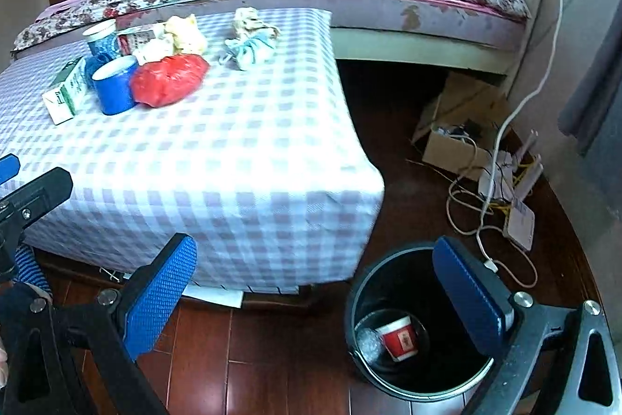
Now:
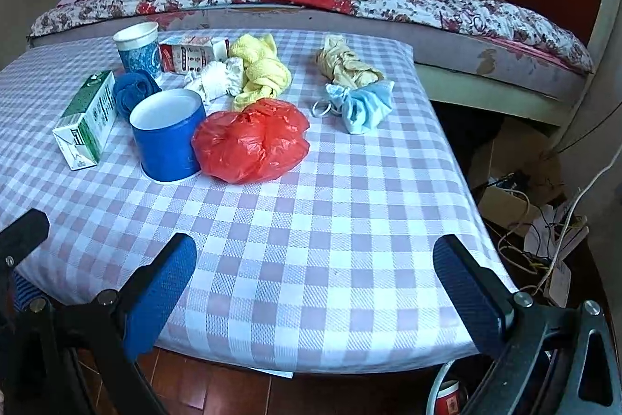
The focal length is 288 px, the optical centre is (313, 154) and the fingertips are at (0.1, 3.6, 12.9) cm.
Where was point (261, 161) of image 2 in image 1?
[166, 84]
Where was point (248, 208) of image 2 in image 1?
[161, 118]
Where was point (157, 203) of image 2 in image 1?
[108, 127]
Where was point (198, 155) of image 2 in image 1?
[132, 92]
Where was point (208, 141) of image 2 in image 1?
[137, 80]
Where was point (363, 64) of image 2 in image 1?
[262, 24]
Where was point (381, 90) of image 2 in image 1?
[264, 36]
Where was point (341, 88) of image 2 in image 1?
[238, 41]
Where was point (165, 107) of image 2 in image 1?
[114, 66]
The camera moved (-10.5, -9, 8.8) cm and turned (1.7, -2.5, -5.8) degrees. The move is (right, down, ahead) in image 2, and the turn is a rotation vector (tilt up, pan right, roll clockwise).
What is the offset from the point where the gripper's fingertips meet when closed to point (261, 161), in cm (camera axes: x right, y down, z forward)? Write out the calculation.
In image 1: (166, 84)
Lens distortion: too large to triangulate
Estimated depth ≈ 20.6 cm
Right of the camera = (x - centre x) × depth / focal length = (261 - 313) × 20.6 / 288 = -3.7 cm
Down from the camera = (y - centre y) × depth / focal length = (161 - 154) × 20.6 / 288 = 0.5 cm
From the fingertips = (right, down, depth) - fingertips = (-3.7, 0.5, 20.6) - (0.1, 3.6, 12.9) = (-3.8, -3.1, 7.7) cm
If I closed now, would that point be between the fingertips? no
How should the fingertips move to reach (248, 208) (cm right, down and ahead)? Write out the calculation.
In image 1: (161, 118)
Lens distortion: too large to triangulate
Estimated depth ≈ 21.2 cm
Right of the camera ≈ -4.9 cm
Down from the camera ≈ 4.1 cm
From the fingertips = (right, down, depth) - fingertips = (-4.9, 4.1, 21.2) - (0.1, 3.6, 12.9) = (-5.0, 0.5, 8.3) cm
If I closed now, would that point be between the fingertips? no
